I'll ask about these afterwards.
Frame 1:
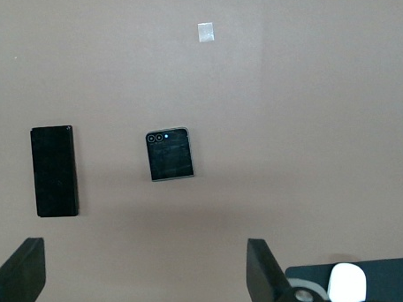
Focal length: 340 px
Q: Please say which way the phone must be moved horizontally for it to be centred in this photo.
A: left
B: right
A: B: right
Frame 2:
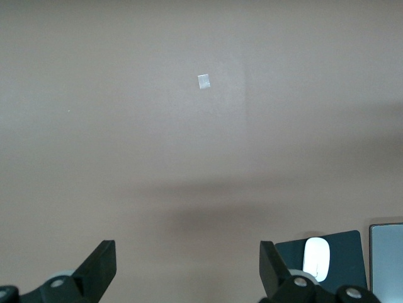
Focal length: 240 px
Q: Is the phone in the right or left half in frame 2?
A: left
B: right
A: B: right
